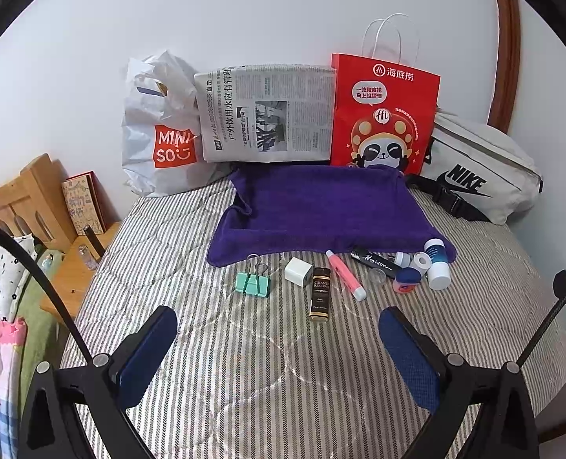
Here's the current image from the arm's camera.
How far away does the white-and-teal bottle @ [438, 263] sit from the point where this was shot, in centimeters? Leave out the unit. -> 29
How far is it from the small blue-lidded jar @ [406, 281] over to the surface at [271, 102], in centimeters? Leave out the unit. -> 38
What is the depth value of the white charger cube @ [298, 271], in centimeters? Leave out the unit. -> 30
